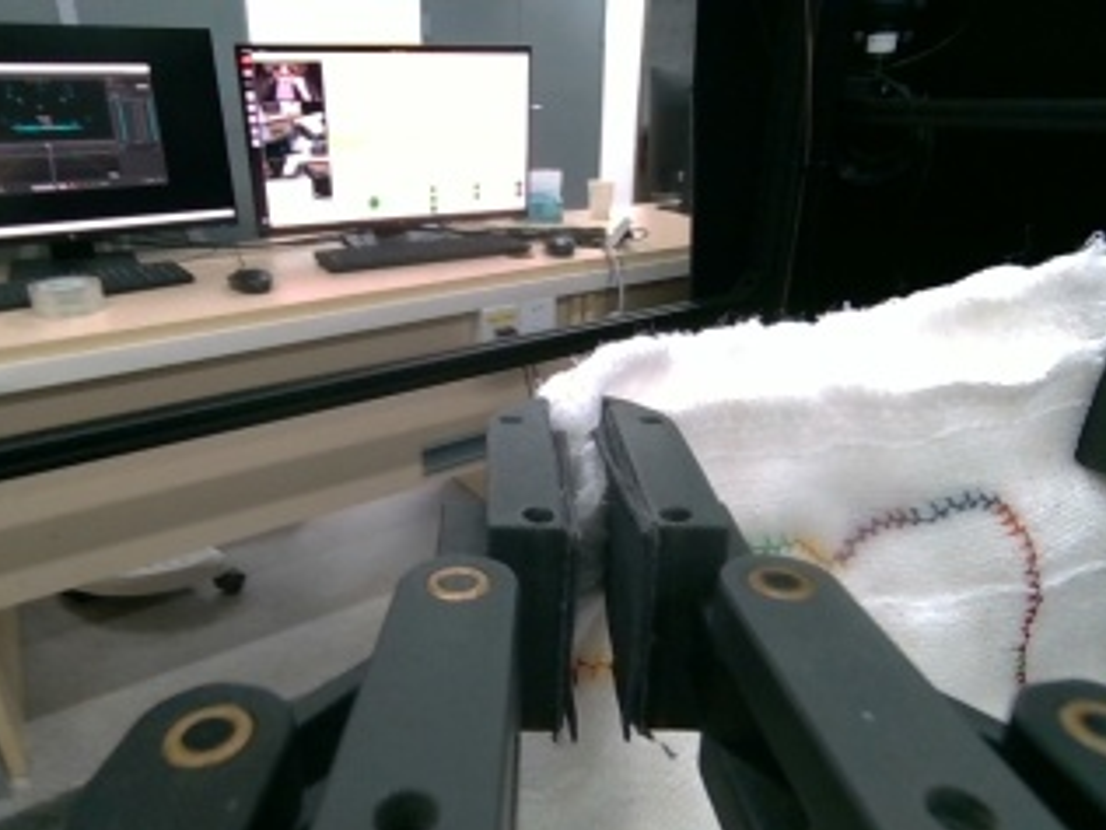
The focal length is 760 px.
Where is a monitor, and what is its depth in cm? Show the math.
Position in the image: (386, 127)
Edge pixels: (250, 140), (526, 140)
Apparent span = 526 - 250 = 276 px
Physical span ≈ 60.4 cm
Distance = focal length * physical span / apparent span = 760 * 60.4 / 276 = 166.3 cm
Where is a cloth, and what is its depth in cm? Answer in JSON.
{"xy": [880, 422], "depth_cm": 12.1}
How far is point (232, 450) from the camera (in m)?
1.302
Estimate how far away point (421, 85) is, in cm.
156.4
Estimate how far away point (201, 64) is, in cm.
140.7
